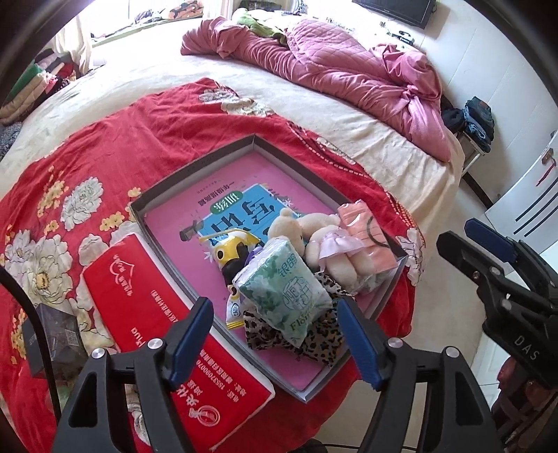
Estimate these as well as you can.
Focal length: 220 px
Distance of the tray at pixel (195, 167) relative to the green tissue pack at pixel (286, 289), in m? 0.228 m
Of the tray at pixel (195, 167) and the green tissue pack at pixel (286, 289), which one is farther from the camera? the tray
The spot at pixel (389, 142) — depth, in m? 0.451 m
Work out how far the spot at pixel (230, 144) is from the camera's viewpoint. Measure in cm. 30.0 cm
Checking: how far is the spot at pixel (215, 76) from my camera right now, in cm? 51.9 cm
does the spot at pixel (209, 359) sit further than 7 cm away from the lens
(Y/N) Y
